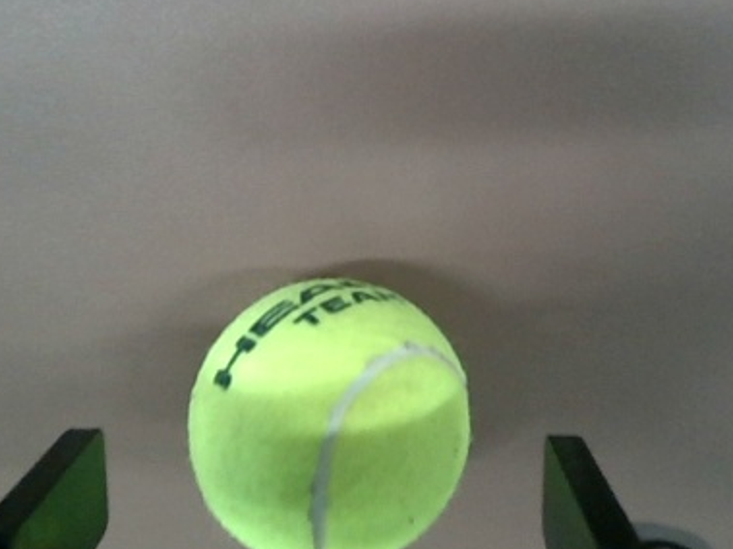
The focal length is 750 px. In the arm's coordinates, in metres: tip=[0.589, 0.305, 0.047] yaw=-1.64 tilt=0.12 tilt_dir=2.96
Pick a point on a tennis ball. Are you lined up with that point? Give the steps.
Tennis ball: pixel (329, 406)
Where the gripper would land: (330, 451)
Offset right in the image ≈ 0.000 m
Offset up in the image ≈ 0.013 m
Image right, in the arm's axes = (cos(yaw), sin(yaw)) = (cos(-1.64), sin(-1.64)) = (-0.069, -0.998)
Image up, in the arm's axes = (-sin(yaw), cos(yaw)) = (0.998, -0.069)
Move = offset right · image right + offset up · image up = 0.000 · (-0.069, -0.998) + 0.013 · (0.998, -0.069) = (0.013, -0.001) m
Target = tip + move = (0.589, 0.305) + (0.013, -0.001) = (0.602, 0.304) m
Length of the move = √(0.013² + (-0.001)²) = 0.013 m
Lined up (within 0.02 m)? 0.013 < 0.02, so yes
